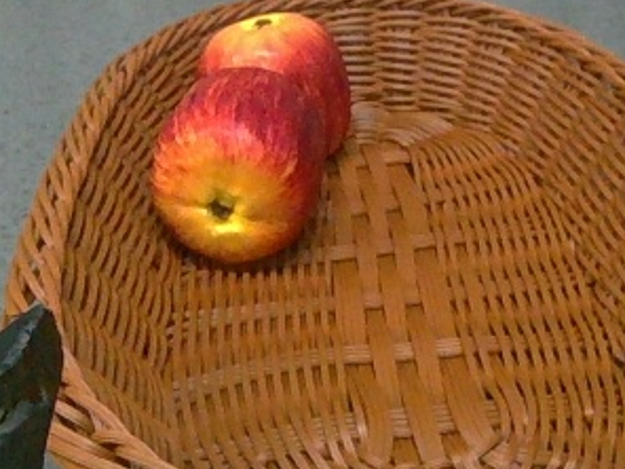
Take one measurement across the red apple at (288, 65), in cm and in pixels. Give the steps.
Physical size ≈ 6.3 cm
Endpoints: (226, 27), (348, 102)
Size in the image = √((348 - 226)² + (102 - 27)²) = 143 px
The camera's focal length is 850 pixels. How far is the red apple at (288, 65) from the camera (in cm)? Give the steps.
Distance from the camera = focal length · physical size / size in the image = 850 · 6.3 / 143 = 37.4 cm
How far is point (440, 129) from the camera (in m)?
0.424
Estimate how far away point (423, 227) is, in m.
0.358
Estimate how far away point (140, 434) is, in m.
0.227
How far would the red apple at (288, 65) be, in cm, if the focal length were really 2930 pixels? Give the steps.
Distance from the camera = focal length · physical size / size in the image = 2930 · 6.3 / 143 = 129.1 cm
